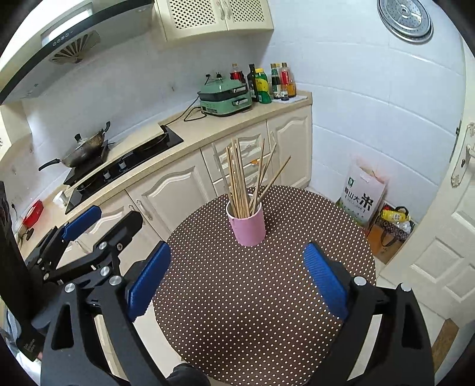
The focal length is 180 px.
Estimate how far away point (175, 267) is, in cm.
43.0
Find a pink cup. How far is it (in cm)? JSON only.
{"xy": [249, 231], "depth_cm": 38.7}
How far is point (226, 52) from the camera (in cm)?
106.8
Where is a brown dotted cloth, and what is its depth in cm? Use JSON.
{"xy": [245, 314], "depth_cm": 30.9}
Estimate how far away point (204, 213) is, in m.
0.557
